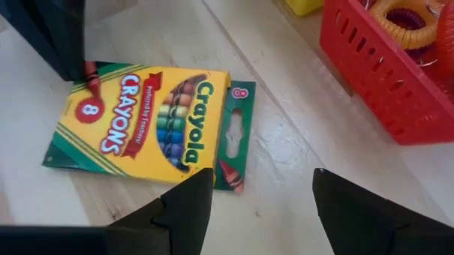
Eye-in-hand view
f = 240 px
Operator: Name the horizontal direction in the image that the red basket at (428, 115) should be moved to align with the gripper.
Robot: left
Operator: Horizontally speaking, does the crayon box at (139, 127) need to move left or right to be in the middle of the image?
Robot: right
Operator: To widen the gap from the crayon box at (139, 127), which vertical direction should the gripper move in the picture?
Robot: down
